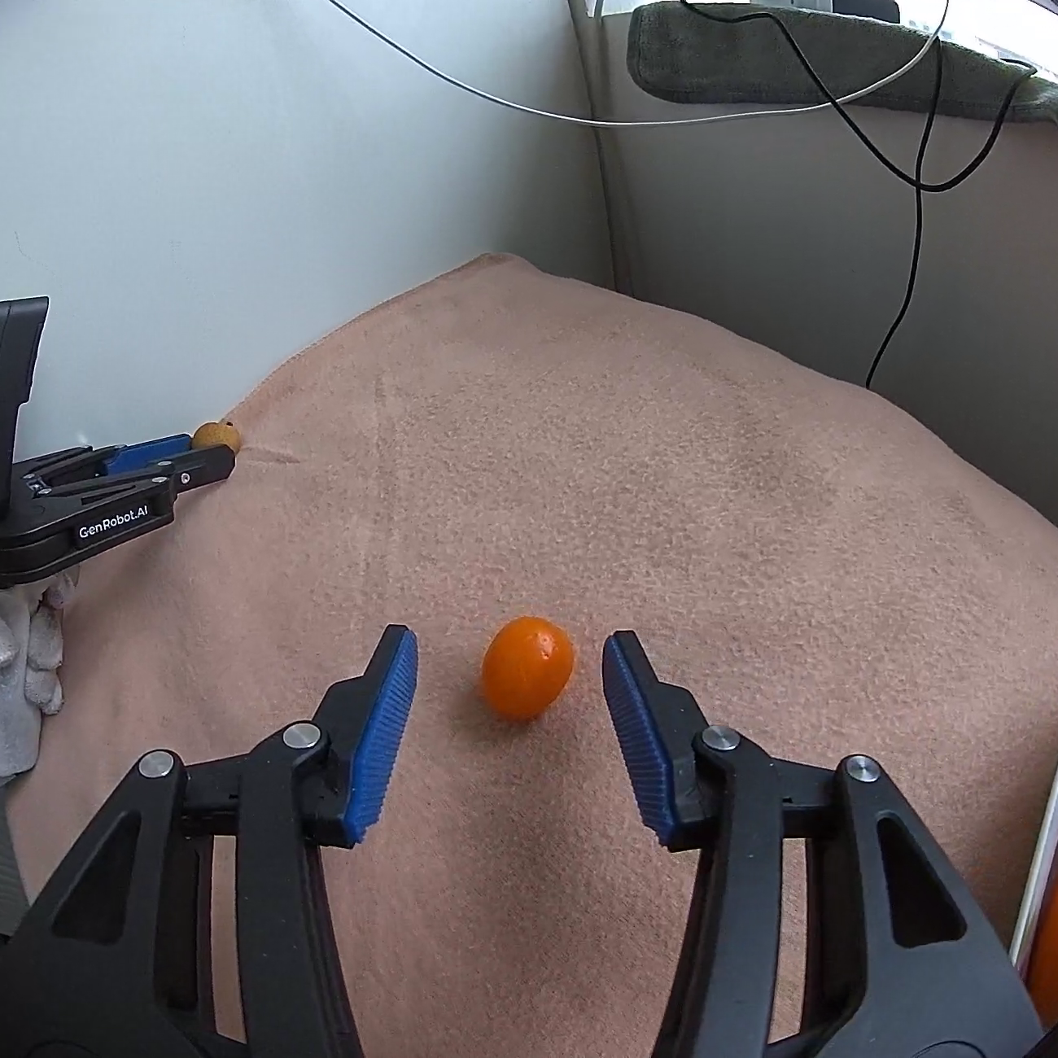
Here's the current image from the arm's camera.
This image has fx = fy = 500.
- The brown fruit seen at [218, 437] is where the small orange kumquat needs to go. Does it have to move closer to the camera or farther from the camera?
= farther
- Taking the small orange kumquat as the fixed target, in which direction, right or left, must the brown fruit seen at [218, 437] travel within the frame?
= right
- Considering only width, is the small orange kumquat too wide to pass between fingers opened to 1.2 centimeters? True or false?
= True.
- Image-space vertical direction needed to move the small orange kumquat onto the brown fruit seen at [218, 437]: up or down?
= up
